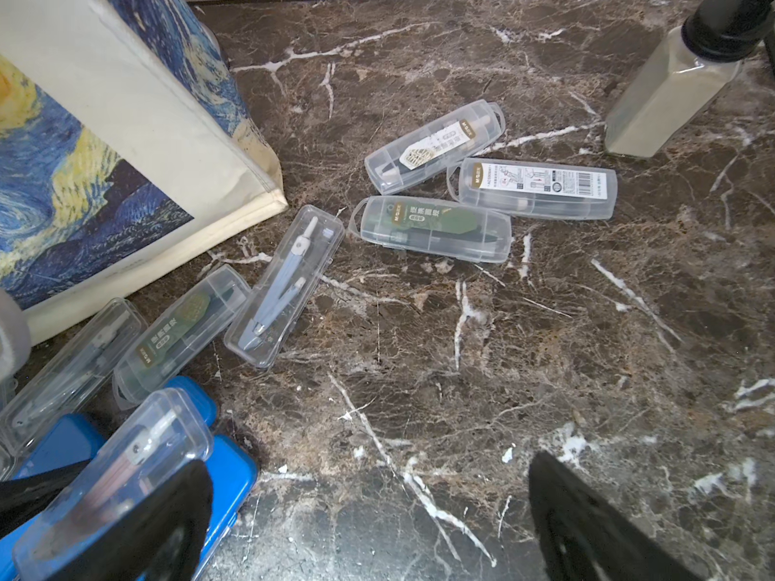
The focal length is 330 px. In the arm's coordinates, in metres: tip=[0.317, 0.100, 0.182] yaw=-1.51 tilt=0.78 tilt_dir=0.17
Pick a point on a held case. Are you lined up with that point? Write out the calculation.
Held case: at (121, 468)
Where the gripper would land if it went straight down: (391, 429)
Gap right in the picture ≈ -0.154 m
Gap up in the picture ≈ -0.018 m
Picture right, in the arm's axes = (cos(yaw), sin(yaw)) = (cos(-1.51), sin(-1.51)) = (0.061, -0.998)
Picture up, in the arm's axes = (-sin(yaw), cos(yaw)) = (0.998, 0.061)
Move = gap right × picture right + gap up × picture up = -0.154 × (0.061, -0.998) + (-0.018) × (0.998, 0.061) = (-0.027, 0.153) m
Target = tip + move = (0.317, 0.100) + (-0.027, 0.153) = (0.290, 0.253) m
Distance to move = √((-0.027)² + 0.153²) = 0.155 m
Lined up (within 0.02 m)? 0.155 ≥ 0.02, so no
